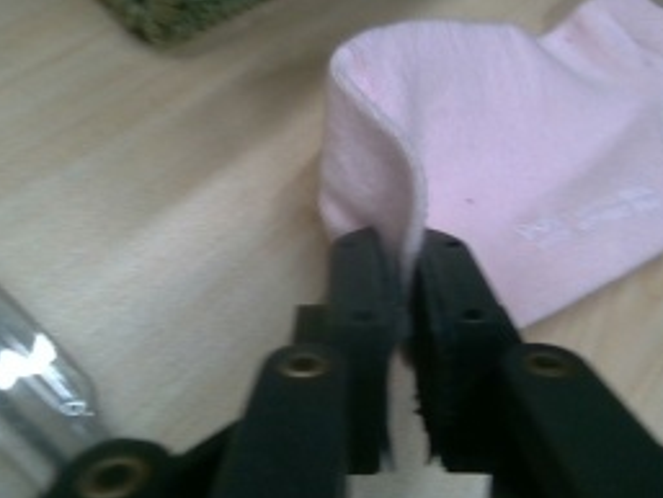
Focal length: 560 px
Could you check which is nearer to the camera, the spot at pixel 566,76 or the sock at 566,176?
The sock at 566,176
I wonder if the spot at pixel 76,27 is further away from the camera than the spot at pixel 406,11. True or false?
False
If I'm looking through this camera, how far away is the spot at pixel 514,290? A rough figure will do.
0.12 m
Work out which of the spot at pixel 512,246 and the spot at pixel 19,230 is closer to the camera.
The spot at pixel 19,230
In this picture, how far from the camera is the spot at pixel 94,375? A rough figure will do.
0.10 m
